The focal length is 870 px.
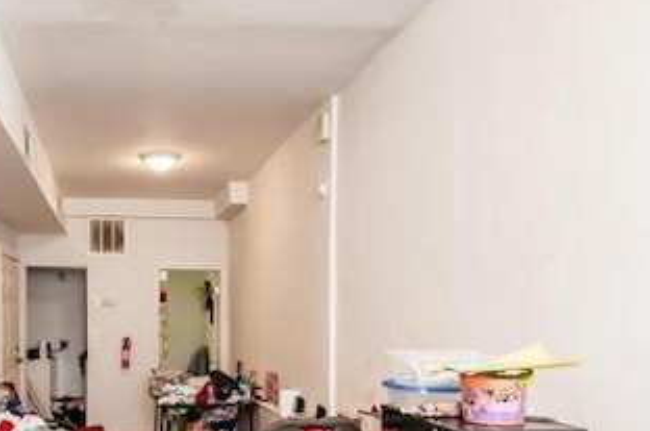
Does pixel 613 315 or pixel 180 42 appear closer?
pixel 613 315

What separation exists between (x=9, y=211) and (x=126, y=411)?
9.84ft

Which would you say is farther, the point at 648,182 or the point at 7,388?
the point at 7,388

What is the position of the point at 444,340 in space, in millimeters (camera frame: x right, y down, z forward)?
(458, 478, 3264)

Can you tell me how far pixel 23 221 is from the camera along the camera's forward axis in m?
8.82

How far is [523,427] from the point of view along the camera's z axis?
2020mm

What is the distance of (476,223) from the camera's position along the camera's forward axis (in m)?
3.02

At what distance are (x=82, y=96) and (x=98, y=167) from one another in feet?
8.88

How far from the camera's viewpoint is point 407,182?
382 centimetres

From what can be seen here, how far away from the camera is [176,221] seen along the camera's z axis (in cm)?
1026

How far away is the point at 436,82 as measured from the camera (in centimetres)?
350

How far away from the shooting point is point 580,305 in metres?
2.26

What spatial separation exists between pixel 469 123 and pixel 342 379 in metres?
2.18

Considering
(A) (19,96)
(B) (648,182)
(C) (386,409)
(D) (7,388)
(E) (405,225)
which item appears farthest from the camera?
(D) (7,388)

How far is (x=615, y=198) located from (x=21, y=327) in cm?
873

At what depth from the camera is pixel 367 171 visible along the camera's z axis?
14.7 feet

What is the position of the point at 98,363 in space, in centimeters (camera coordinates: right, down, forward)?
(-250, 167, 998)

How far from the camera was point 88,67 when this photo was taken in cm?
469

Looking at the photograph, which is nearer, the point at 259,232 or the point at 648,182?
the point at 648,182

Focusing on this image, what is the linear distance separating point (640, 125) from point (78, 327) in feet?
32.0

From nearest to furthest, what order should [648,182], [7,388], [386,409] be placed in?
1. [648,182]
2. [386,409]
3. [7,388]

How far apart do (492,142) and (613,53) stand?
0.79 m

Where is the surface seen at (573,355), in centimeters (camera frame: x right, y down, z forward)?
(68, 38, 230)
